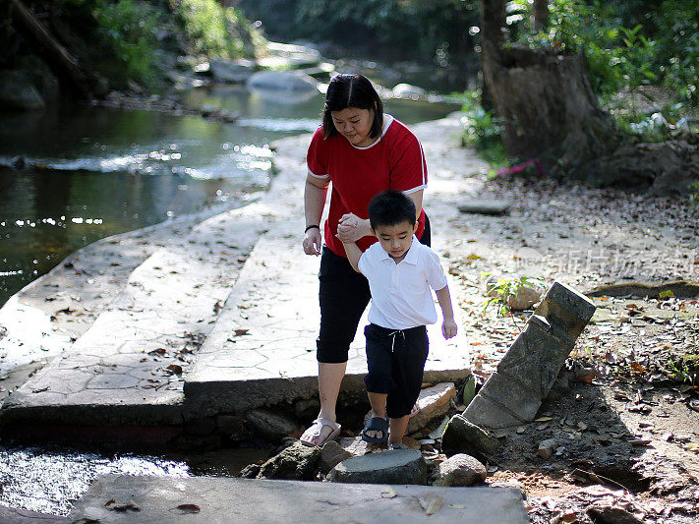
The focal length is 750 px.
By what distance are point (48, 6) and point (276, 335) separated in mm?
14588

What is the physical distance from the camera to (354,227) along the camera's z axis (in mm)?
3202

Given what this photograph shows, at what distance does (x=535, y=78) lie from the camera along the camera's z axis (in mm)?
9174

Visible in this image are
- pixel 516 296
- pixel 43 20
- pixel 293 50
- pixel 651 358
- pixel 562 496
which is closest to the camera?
pixel 562 496

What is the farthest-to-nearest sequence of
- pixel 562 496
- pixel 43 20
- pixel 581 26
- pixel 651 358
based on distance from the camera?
pixel 43 20 → pixel 581 26 → pixel 651 358 → pixel 562 496

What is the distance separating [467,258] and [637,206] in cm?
262

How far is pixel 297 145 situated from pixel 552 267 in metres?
6.74

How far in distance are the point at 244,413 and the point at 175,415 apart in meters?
0.35

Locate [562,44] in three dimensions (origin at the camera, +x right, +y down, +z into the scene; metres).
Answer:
(2.66, -2.71, 9.41)

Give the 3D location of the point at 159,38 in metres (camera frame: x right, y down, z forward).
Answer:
(-5.62, -6.61, 22.19)

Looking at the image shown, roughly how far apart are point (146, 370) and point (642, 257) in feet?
13.1

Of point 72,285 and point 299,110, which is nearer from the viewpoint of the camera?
point 72,285

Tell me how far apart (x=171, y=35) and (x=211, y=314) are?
19239mm

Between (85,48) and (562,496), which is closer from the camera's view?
(562,496)

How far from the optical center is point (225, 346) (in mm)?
4289

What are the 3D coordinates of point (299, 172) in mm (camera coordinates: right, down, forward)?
(-672, -1197, 10048)

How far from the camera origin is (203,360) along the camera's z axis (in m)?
4.09

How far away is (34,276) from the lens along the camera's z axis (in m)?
6.35

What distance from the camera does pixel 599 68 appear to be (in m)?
9.67

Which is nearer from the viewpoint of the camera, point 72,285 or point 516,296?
point 516,296

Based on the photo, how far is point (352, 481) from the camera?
2.98m

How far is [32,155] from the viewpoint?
35.1 feet

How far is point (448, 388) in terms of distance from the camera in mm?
3857
